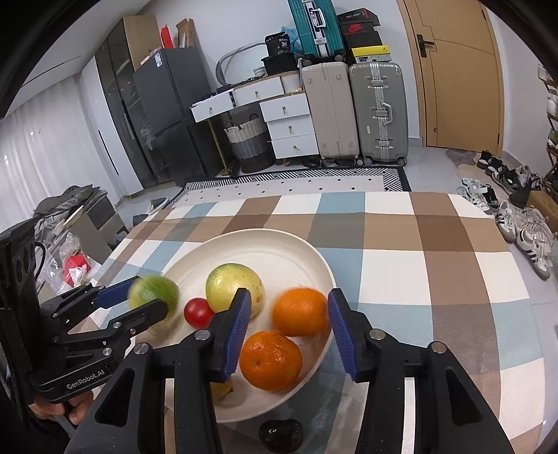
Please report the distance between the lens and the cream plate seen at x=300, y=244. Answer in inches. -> It's about 7.8 inches away.
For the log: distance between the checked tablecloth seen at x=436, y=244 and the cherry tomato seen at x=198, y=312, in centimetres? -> The distance is about 23.8 centimetres.
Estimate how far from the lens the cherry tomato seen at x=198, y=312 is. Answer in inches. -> 6.4 inches from the camera.
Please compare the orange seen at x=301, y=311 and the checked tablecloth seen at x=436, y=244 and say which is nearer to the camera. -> It looks like the orange is nearer.
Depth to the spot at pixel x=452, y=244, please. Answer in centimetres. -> Estimated at 17.9 centimetres.
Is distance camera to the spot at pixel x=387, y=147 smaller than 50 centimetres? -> no
